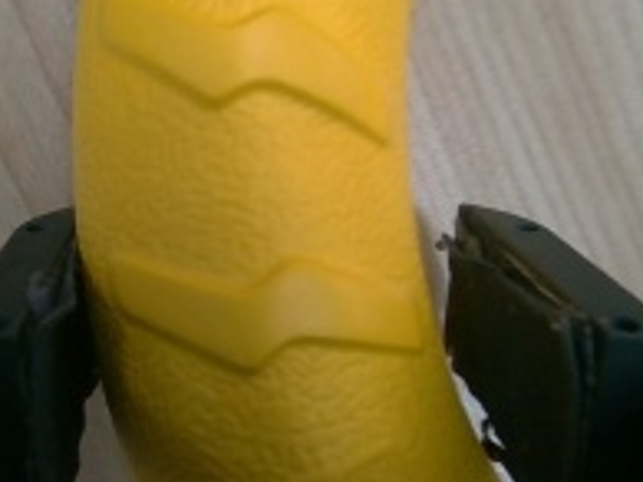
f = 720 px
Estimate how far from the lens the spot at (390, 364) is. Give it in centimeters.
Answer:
7.5 cm
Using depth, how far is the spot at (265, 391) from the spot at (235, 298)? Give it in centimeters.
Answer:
0.9 cm
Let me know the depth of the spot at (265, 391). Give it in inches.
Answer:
2.8 in
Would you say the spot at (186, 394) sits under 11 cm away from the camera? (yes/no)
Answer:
yes
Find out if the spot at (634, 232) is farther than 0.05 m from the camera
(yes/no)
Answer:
yes
